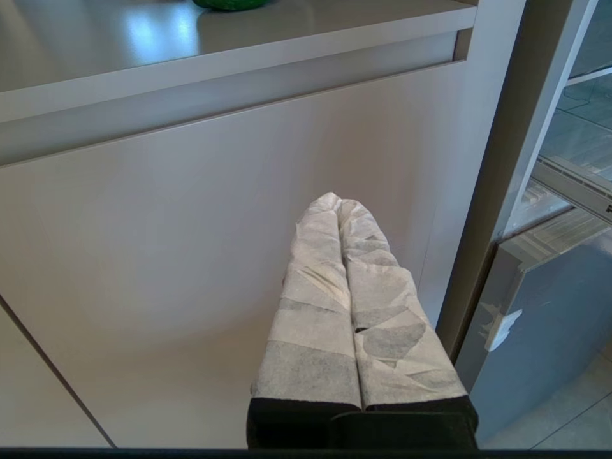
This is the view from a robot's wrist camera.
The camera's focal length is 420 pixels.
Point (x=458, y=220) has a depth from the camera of 63.0 centimetres.
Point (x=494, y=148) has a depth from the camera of 60.5 centimetres.
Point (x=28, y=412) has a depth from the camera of 36.9 centimetres.
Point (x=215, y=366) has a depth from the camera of 48.7 centimetres.
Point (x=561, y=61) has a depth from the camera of 50.8 centimetres.
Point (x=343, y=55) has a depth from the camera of 36.1 centimetres.
